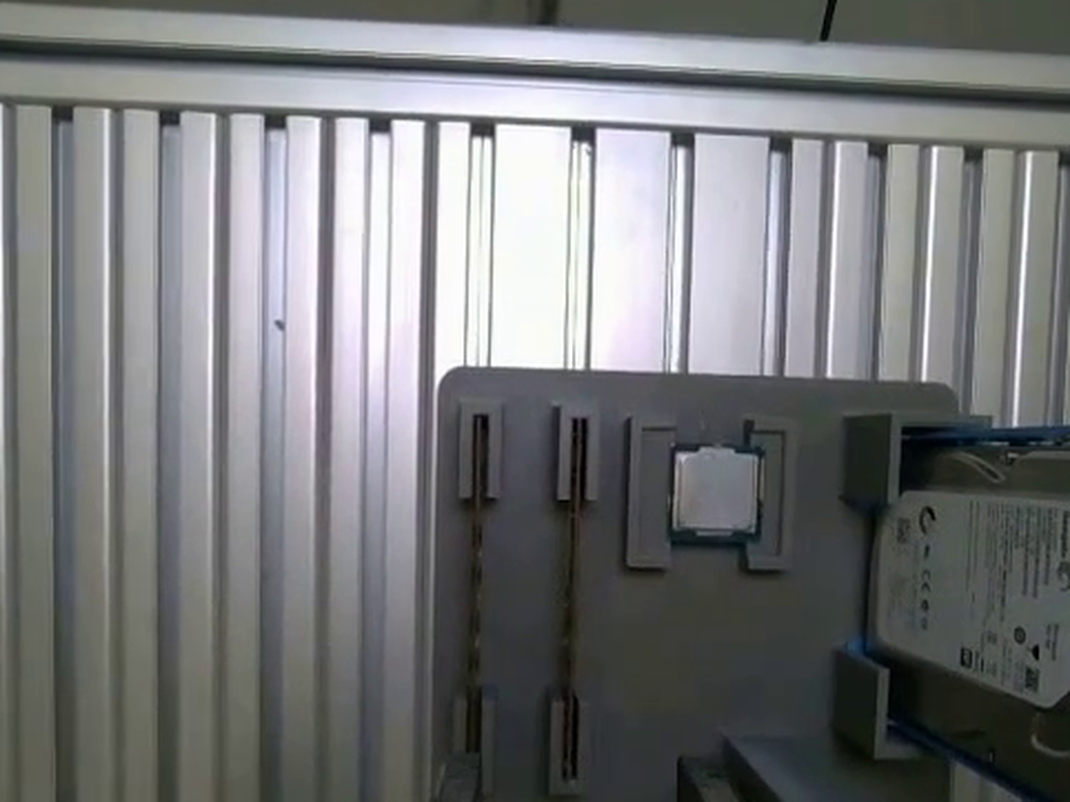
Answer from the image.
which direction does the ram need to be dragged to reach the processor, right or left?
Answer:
Right
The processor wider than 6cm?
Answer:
No
